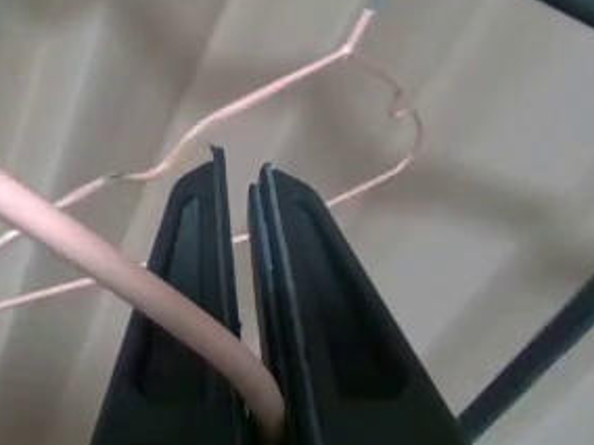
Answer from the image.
Q1. Figure out whether point (x=32, y=437) or point (x=498, y=11) is nearer the camera.
A1. Point (x=498, y=11) is nearer the lens.

Q2. closer to camera: point (x=239, y=76) or point (x=90, y=397)?
A2. Point (x=239, y=76) is the nearer one.

Q3. camera to point (x=488, y=276) distance pls
(in cm)
A3. Roughly 78.8 centimetres.

Q4. Checking: how far is point (x=130, y=57) from my camera right now in cm?
A4. Roughly 63.9 centimetres from the viewpoint.

Q5. Say the depth of point (x=178, y=72). (in cm)
A5. 64.7 centimetres from the camera.

Q6. Estimate the distance that separates point (x=90, y=397) and point (x=130, y=57). (in cm)
A6. About 53.4 centimetres, straight-line.

